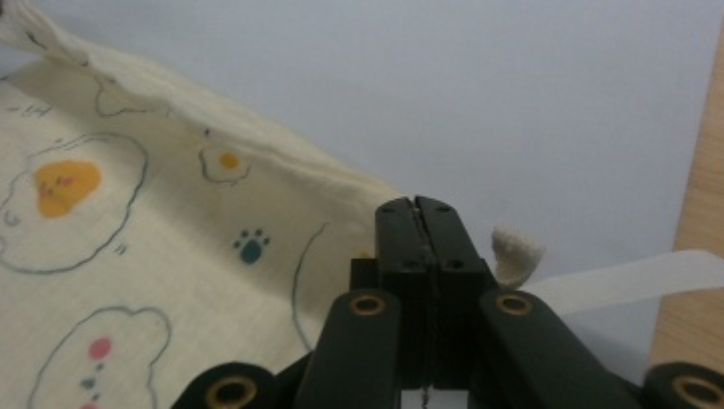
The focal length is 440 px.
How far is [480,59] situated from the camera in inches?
9.78

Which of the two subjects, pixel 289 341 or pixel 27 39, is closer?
pixel 289 341

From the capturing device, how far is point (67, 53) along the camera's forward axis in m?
0.262

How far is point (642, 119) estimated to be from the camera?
0.698 ft

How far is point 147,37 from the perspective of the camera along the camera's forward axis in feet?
0.962

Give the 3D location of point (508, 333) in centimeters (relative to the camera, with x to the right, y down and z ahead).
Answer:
(2.1, 1.9, 6.3)

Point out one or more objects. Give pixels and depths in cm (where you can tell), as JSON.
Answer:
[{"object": "white label strip", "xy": [654, 273]}, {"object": "cloth", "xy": [153, 217], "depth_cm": 20.1}]

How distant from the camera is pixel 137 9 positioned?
318 mm

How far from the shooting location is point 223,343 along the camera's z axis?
16.4cm

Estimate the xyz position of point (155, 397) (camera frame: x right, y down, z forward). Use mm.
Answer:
(-74, 69, 156)

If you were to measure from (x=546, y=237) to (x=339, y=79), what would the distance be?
14.1cm

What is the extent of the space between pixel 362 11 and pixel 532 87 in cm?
12.6

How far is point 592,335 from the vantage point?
14.9 cm

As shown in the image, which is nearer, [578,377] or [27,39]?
[578,377]

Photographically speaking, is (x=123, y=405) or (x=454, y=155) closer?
(x=123, y=405)

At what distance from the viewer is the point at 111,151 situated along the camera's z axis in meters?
0.229

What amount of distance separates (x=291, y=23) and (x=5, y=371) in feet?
0.773

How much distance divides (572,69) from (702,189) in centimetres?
8.9
